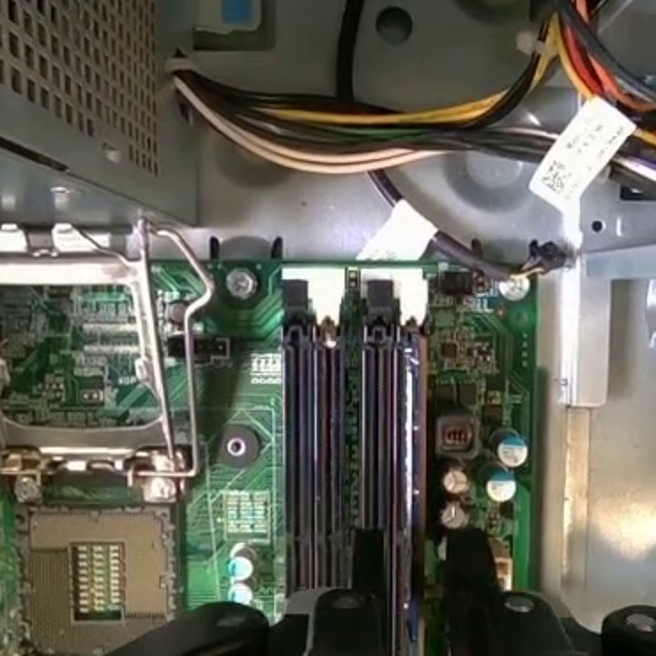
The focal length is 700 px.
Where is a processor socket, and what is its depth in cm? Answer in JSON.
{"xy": [89, 573], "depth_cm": 18.9}
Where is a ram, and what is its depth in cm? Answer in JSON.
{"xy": [411, 442], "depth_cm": 17.1}
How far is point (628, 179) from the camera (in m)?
0.17
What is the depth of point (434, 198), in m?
0.19
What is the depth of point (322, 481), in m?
0.18
